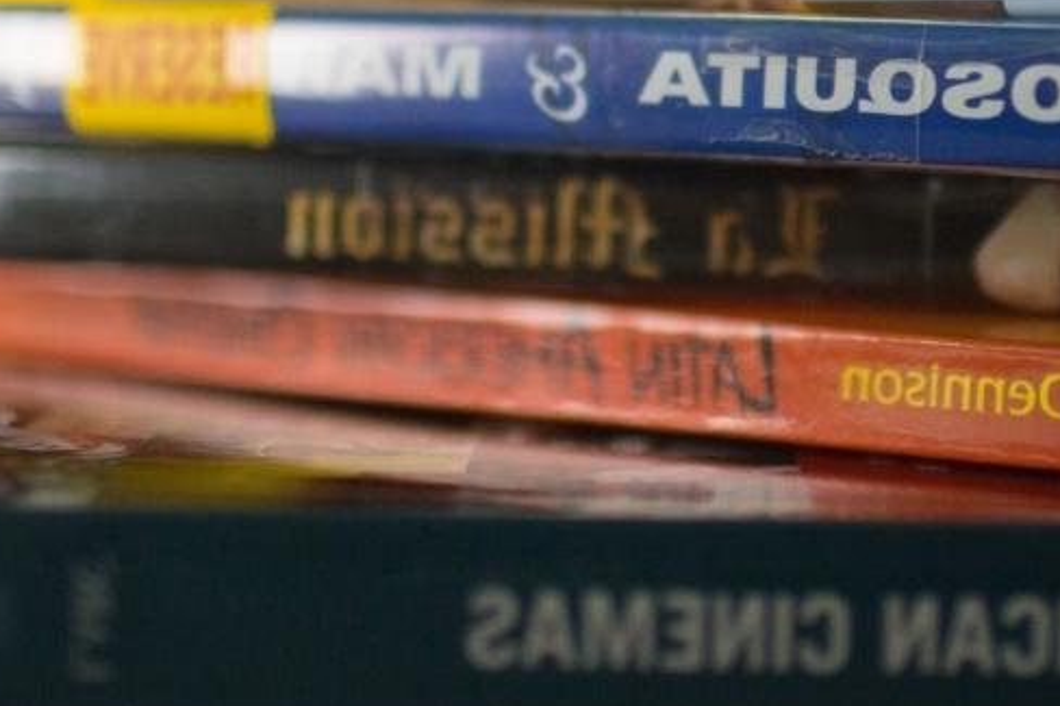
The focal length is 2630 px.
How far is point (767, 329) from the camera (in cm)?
28.2
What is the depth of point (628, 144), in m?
0.28
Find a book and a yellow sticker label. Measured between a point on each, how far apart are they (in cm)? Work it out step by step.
Book: pixel (843, 374), depth ≈ 27.9 cm
Yellow sticker label: pixel (170, 70), depth ≈ 30.0 cm
Difference across the image ≈ 8.3 cm
Depth difference = 30.0 - 27.9 = 2.1 cm
Total distance = √(difference across the image² + depth difference²) = √(8.3² + 2.1²) = 8.6 cm
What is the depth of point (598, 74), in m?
0.28
